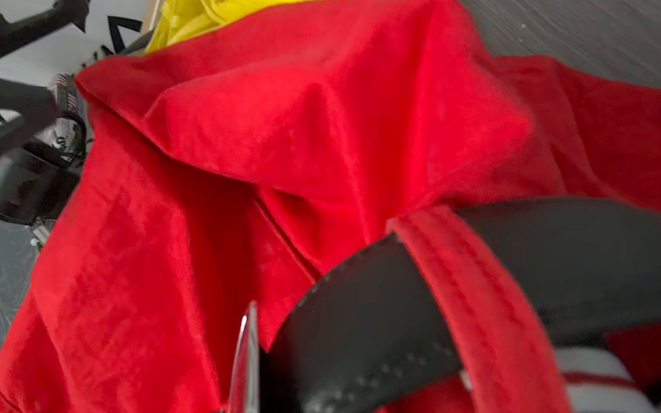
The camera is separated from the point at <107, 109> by 0.195 meters.
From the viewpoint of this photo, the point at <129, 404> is 0.190 meters away.
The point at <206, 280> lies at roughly 0.208 meters from the camera.
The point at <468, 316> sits 0.069 meters from the camera.
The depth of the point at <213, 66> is 0.210 meters.
